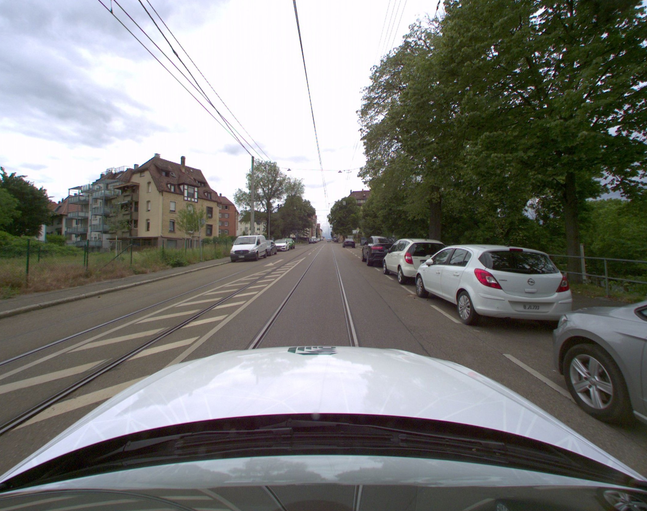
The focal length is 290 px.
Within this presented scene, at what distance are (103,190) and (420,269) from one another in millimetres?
58624

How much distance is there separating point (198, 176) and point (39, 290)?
51.4 metres

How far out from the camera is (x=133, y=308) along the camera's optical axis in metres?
6.37

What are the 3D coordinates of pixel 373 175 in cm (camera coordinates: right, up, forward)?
(316, 505, 1861)

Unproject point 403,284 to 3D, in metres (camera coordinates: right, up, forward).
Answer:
(2.75, -0.96, 10.39)

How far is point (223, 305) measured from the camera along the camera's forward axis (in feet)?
22.2

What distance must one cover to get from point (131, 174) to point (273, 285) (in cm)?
5088

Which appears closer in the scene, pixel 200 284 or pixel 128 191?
pixel 200 284

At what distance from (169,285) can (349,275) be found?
6.66 m

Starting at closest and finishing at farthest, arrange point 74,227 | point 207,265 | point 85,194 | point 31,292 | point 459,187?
point 31,292 < point 459,187 < point 207,265 < point 85,194 < point 74,227

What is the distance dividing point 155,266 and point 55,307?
7.53 metres

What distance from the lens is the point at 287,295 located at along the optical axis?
775cm

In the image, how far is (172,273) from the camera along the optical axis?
44.0 feet

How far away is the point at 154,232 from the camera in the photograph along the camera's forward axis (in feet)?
144

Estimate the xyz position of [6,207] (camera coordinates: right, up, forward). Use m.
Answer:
(-50.86, 7.61, 44.19)

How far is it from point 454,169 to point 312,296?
7.10 metres

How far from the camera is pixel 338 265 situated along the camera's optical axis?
16088 mm

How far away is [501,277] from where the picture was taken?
528 cm

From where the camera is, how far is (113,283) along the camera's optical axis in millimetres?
10279

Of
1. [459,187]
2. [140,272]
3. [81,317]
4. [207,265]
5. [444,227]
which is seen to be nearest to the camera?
[81,317]

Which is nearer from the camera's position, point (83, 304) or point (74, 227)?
point (83, 304)

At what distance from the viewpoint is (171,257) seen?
16.3m

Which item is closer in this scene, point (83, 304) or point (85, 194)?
point (83, 304)
